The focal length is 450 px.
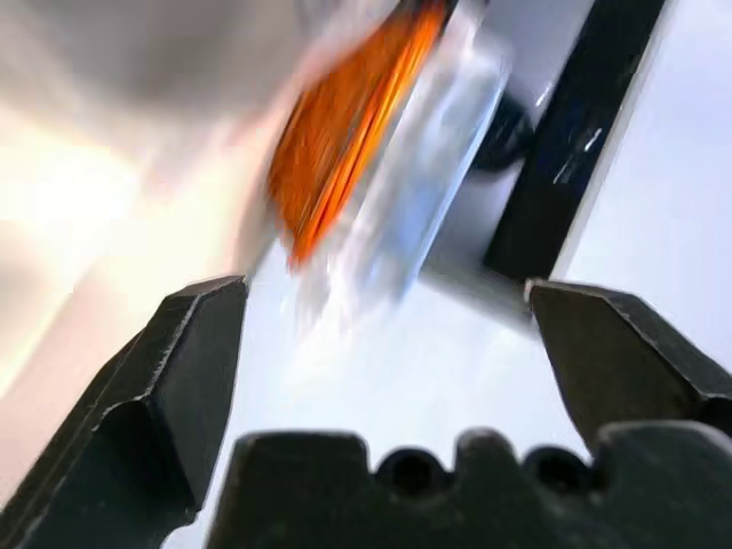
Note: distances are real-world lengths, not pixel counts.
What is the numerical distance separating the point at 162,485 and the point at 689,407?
74mm

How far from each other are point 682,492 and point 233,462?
0.153 feet

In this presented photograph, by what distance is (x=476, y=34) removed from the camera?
1.196ft

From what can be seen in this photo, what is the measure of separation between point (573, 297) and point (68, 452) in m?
0.083

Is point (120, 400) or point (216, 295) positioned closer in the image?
point (120, 400)

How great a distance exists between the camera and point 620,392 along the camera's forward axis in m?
0.074

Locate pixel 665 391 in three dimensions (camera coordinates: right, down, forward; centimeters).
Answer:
(4.4, 1.7, 6.4)

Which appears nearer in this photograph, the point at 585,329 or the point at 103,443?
the point at 103,443

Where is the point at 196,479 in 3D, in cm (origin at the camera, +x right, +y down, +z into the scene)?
(-2.5, 3.2, 6.9)

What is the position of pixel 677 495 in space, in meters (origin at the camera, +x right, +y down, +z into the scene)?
(0.031, 0.022, 0.044)

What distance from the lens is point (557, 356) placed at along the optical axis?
9.4cm

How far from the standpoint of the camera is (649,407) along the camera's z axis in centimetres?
6.7

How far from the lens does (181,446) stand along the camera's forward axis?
64mm

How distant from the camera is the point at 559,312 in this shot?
91 millimetres

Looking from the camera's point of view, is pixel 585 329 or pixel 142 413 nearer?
pixel 142 413

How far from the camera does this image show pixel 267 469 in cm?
4.9

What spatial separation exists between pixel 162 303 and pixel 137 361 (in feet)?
0.046

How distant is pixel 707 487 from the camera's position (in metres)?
0.045

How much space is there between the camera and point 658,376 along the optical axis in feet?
0.213
